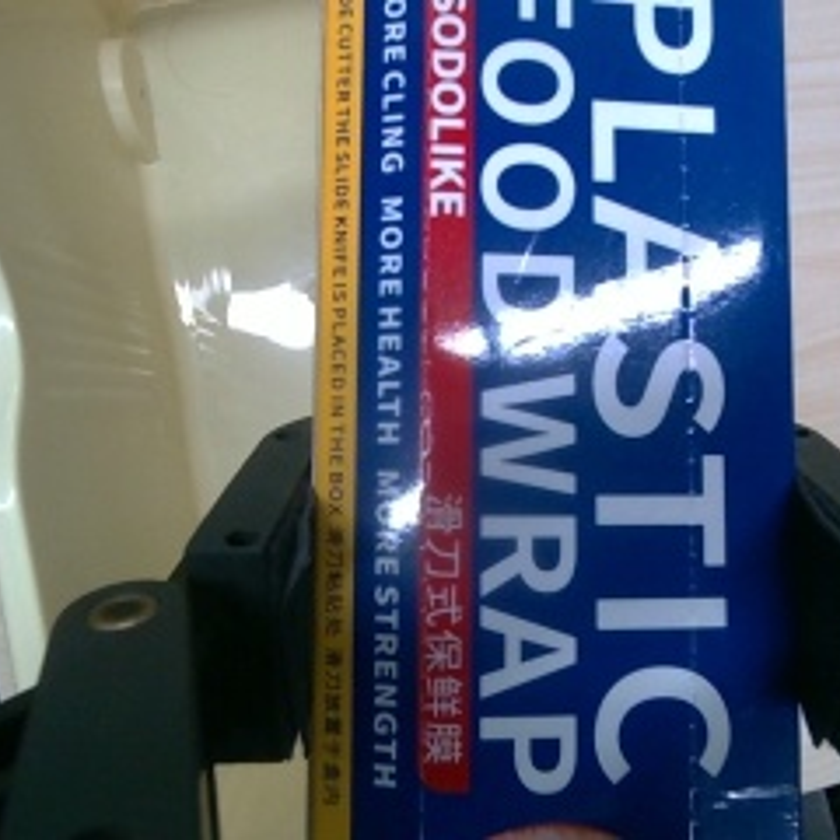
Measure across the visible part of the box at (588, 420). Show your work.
Physical size ≈ 5.4 cm
Edge pixels: (316, 420), (789, 420)
Size in pixels = 789 - 316 = 473 px
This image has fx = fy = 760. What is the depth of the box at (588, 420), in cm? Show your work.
Depth = focal length * physical size / size in pixels = 760 * 5.4 / 473 = 8.7 cm
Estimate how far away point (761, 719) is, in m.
0.08
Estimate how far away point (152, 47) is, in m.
0.35
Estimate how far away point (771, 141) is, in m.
0.09
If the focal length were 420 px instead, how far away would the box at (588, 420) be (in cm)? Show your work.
Depth = focal length * physical size / size in pixels = 420 * 5.4 / 473 = 4.8 cm
